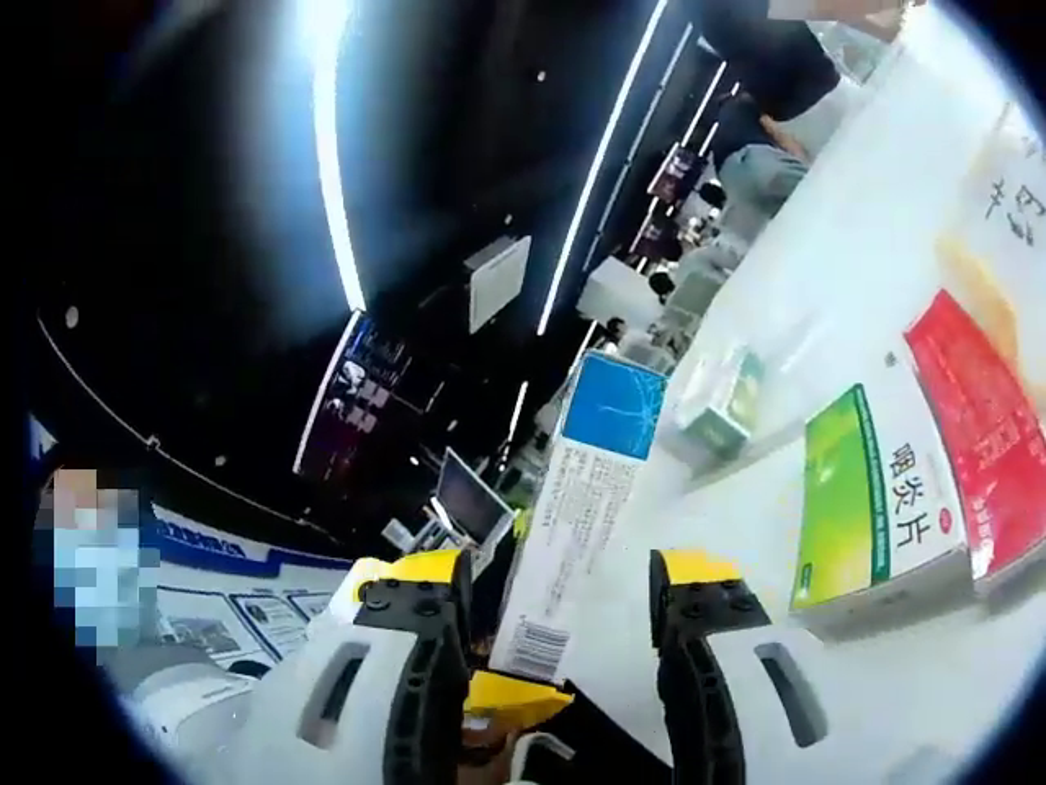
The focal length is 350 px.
Q: would the tall blue-topped box be more than 6 centimetres across
A: nope
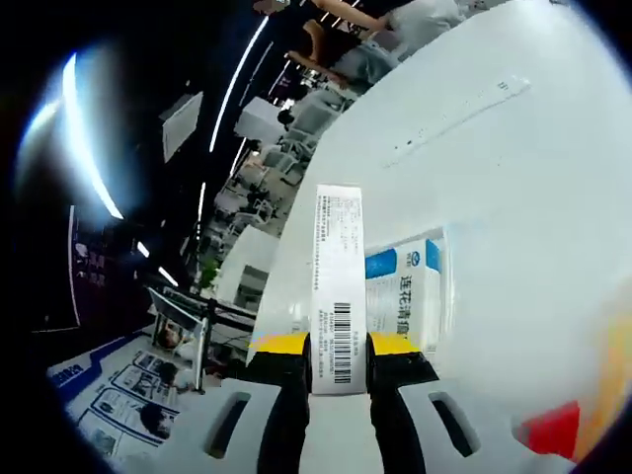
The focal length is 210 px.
Q: would the long white medicine box at (339, 281) be more than 6.9 centimetres across
A: nope
